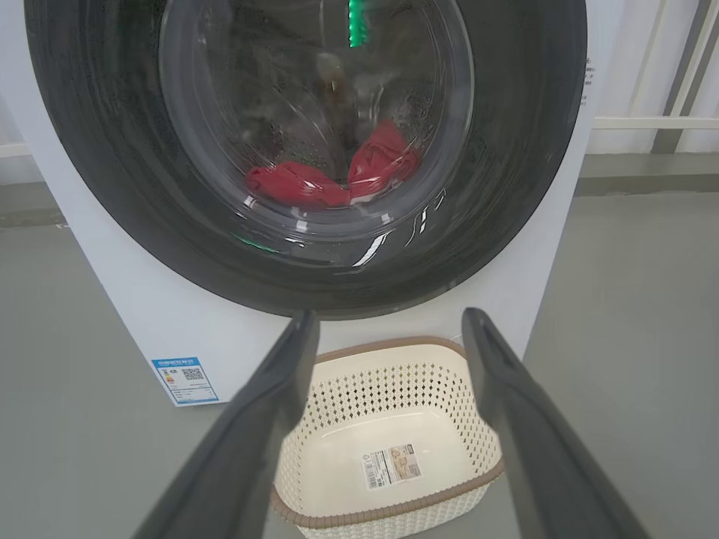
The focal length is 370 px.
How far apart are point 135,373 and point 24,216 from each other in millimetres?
764

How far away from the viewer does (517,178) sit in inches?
14.24

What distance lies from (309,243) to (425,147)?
0.182 m

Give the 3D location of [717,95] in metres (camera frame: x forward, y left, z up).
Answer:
(1.096, -1.213, 0.592)

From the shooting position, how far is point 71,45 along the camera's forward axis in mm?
298

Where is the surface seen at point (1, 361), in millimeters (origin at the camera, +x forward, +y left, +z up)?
(746, 701, -180)

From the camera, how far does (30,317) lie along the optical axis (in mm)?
847

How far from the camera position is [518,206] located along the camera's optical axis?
1.234 ft

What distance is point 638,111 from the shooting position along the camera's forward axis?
3.965 ft

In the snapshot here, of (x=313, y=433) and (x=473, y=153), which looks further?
(x=313, y=433)

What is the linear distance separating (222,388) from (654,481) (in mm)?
634

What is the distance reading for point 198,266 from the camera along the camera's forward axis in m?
0.415

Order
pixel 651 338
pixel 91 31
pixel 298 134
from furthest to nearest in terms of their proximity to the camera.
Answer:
pixel 651 338, pixel 298 134, pixel 91 31

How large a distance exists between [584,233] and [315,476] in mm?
915

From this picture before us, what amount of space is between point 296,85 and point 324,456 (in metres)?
0.499

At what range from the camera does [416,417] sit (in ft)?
1.877

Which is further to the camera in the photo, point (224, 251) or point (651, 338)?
point (651, 338)

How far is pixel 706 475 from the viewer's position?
45.5cm

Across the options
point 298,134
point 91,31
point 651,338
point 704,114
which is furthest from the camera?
point 704,114

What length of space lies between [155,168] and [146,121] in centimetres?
4.4

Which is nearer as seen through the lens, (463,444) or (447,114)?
(447,114)

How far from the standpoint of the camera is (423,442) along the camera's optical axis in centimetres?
53.7

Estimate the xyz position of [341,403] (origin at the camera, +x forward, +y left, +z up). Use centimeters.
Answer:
(56.5, 2.7, -20.4)
